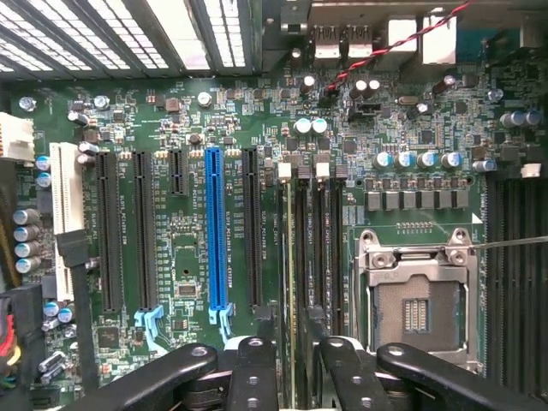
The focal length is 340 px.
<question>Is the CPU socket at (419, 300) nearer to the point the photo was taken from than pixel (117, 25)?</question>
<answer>no</answer>
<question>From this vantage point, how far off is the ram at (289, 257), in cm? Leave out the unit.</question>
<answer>19.5</answer>
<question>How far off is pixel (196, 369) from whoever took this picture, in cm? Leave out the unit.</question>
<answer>8.7</answer>
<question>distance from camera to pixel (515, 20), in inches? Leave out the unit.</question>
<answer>6.9</answer>
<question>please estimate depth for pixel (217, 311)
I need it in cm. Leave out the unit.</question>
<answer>19.1</answer>
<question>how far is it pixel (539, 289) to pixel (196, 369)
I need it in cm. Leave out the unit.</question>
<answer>21.7</answer>
